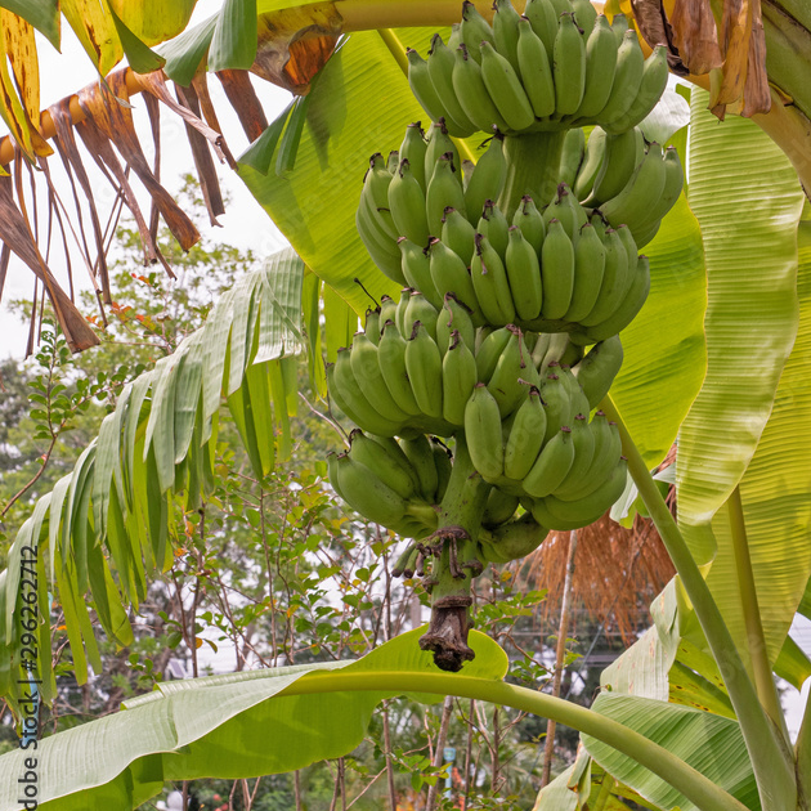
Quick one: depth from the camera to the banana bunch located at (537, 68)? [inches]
Maybe 68.2 inches.
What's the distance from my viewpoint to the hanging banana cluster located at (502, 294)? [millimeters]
I'd estimate 1660 millimeters.
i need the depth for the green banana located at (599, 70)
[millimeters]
Its depth is about 1756 millimeters.
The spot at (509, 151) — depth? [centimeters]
The spot at (509, 151) sits about 181.6 centimeters away.
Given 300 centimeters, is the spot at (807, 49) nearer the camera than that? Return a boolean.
true
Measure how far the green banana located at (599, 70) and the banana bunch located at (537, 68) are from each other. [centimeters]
Looks like 7.5 centimeters.
